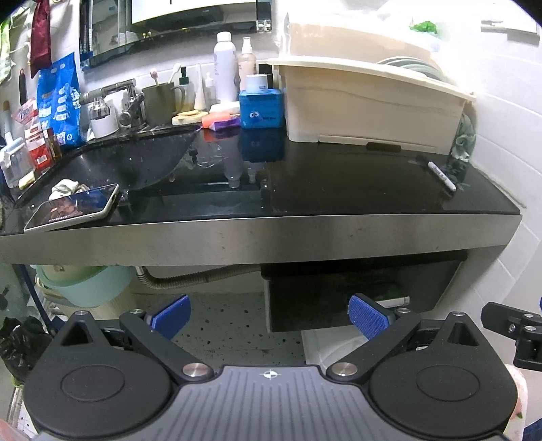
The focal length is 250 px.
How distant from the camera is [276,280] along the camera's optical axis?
1.423 ft

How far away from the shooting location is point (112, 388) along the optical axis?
0.045m

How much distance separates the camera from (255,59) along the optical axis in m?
0.533

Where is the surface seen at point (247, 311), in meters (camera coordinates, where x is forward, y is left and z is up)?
(1.076, 0.108, -0.331)

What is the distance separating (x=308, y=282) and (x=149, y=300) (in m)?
0.970

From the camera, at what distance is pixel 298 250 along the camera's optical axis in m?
0.298

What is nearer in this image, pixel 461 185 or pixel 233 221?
pixel 233 221

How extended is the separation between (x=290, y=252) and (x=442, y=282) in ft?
1.416

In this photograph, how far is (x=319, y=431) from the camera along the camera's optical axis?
0.040m

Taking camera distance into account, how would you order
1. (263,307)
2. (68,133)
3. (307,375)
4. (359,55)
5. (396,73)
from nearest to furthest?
(307,375) → (396,73) → (359,55) → (68,133) → (263,307)

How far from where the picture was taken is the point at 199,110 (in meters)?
0.610

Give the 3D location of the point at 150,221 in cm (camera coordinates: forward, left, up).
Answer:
(26.3, 13.7, 1.7)

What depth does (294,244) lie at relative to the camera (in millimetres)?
292

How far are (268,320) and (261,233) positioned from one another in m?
0.301

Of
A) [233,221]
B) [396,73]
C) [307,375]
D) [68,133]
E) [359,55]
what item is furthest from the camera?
[68,133]

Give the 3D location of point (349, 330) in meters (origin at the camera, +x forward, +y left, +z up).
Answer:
(0.614, -0.205, -0.250)

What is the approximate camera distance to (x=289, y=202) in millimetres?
286

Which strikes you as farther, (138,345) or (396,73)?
(396,73)

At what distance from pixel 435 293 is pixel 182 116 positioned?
781 mm

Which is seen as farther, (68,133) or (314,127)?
(68,133)

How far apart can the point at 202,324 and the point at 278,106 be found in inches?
35.85

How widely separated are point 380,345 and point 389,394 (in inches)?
0.99

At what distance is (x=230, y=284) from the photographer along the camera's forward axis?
112.2cm
